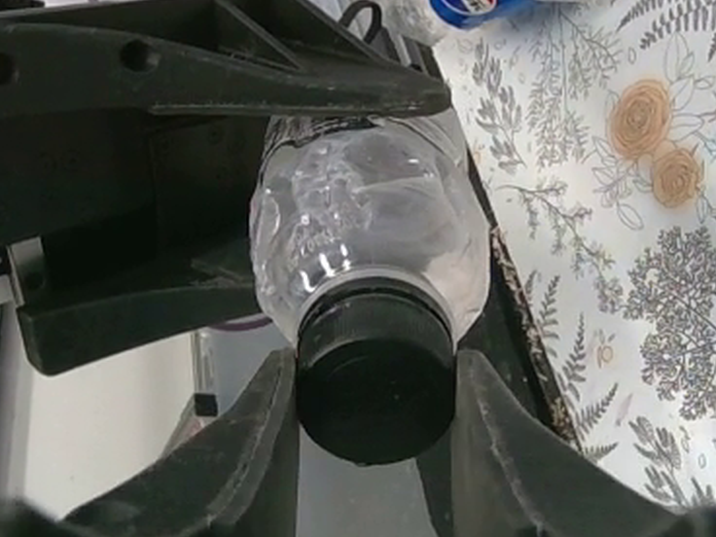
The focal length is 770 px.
Q: Estimate how far from the lens the black cap at pixel column 374, row 370 is.
A: It's roughly 13.1 centimeters from the lens.
Q: Estimate how far from the lens pixel column 82, row 423 is.
A: It's roughly 249.3 centimeters from the lens.
Q: Estimate how far from the lens pixel column 423, row 429 is.
A: It's roughly 13.6 centimeters from the lens.
Q: Estimate how far from the lens pixel column 148, row 238 is.
A: It's roughly 24.7 centimeters from the lens.
